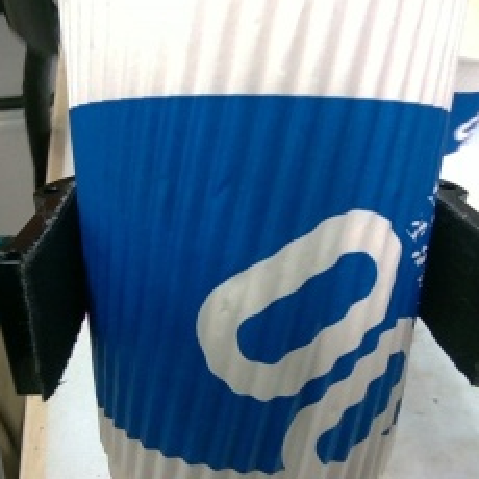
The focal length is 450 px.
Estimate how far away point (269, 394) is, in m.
0.073
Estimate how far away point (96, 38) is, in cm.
6.7
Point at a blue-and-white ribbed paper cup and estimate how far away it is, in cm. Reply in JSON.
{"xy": [261, 88], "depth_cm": 6.0}
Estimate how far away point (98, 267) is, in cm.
8.1
